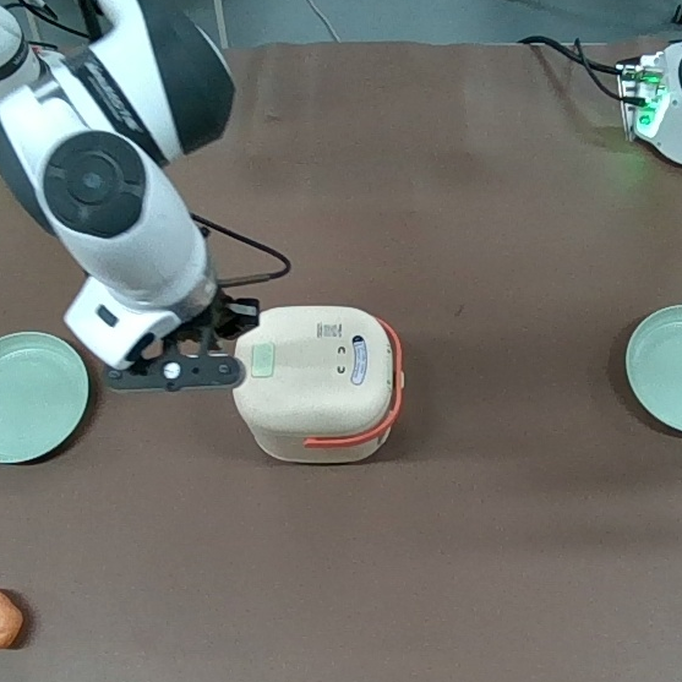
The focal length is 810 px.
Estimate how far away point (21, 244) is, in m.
1.251
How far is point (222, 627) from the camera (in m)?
1.044
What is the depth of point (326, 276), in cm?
121.8
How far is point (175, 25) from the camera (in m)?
0.560
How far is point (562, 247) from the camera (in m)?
1.228
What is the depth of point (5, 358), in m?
1.174
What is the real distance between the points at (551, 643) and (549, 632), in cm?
1.4
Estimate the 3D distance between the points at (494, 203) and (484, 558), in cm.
55.8
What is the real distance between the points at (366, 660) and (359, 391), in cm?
34.8
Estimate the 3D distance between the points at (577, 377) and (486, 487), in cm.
21.4
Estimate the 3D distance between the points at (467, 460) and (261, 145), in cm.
61.2
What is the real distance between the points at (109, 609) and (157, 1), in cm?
75.4
